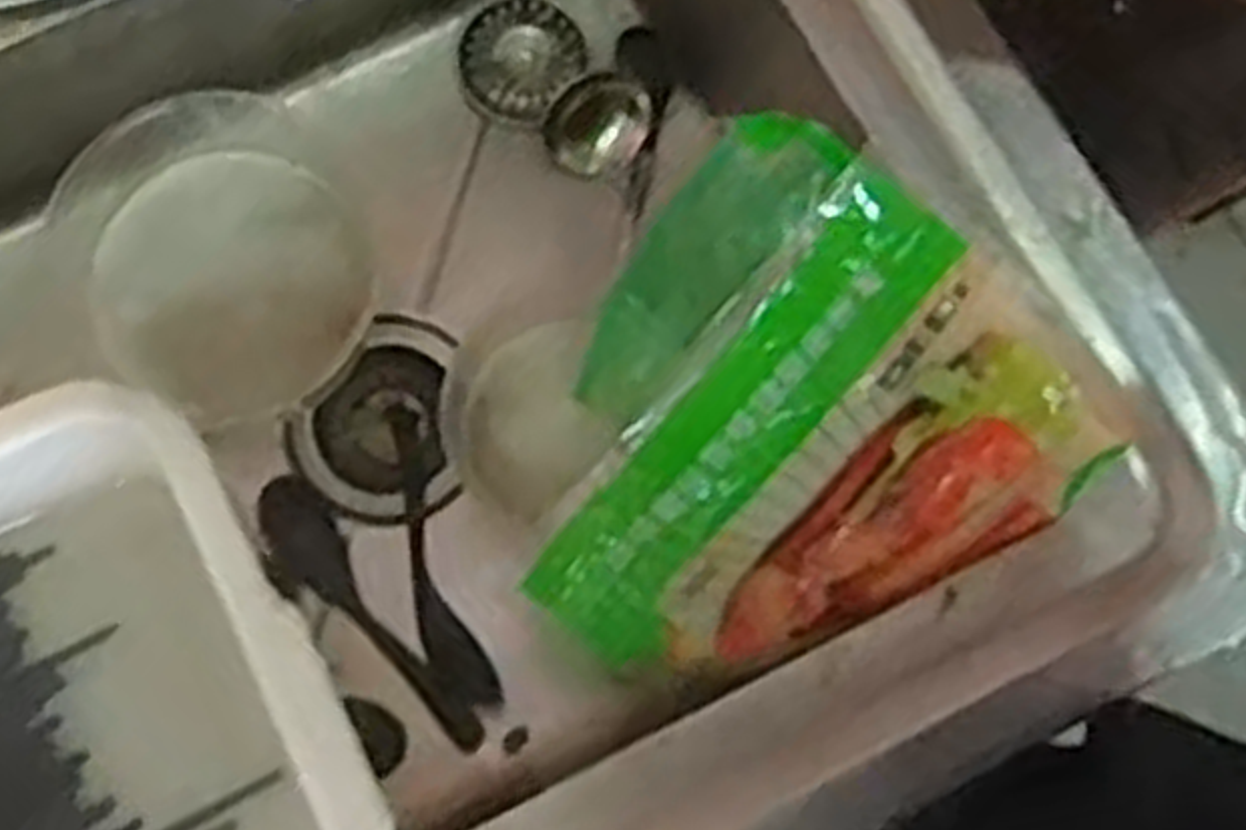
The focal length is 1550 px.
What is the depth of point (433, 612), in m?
0.826
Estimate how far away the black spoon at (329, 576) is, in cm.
81.3
